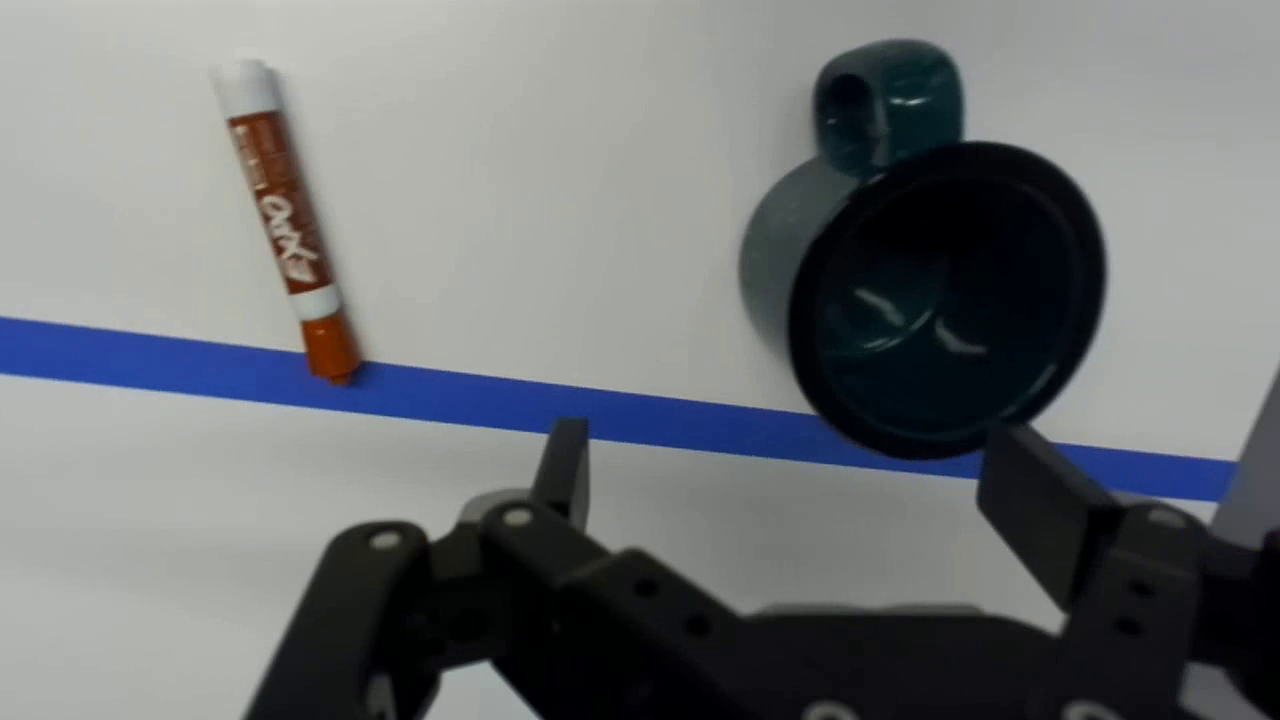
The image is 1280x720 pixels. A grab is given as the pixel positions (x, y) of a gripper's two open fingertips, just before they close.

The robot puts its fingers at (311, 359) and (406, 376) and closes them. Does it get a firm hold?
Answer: No

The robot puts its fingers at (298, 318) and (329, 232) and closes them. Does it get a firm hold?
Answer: No

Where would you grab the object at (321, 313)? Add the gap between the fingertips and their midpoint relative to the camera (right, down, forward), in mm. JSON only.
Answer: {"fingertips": [[248, 242], [348, 221]], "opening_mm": 38, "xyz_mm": [-130, -50, 277]}

